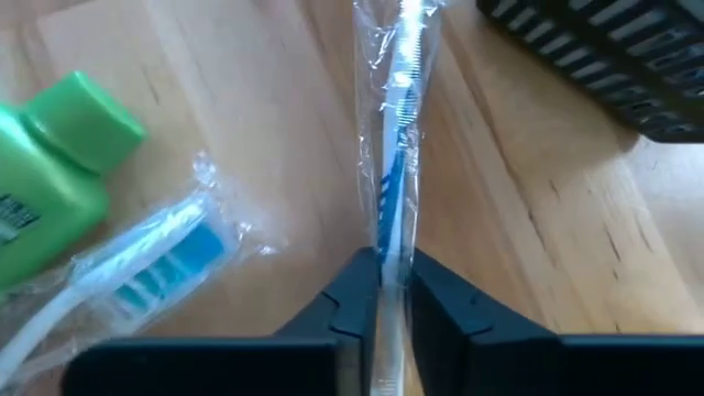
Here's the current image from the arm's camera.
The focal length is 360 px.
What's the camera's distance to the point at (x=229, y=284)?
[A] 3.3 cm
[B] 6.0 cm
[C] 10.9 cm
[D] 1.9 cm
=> C
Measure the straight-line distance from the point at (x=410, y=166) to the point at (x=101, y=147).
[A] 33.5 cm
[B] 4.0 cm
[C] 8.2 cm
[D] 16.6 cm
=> C
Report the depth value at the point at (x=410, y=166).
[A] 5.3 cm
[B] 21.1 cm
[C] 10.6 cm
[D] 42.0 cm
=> C
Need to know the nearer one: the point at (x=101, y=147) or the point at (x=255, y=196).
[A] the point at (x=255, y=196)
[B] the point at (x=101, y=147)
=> B
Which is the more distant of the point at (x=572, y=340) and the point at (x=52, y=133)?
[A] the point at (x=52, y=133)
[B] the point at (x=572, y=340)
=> A
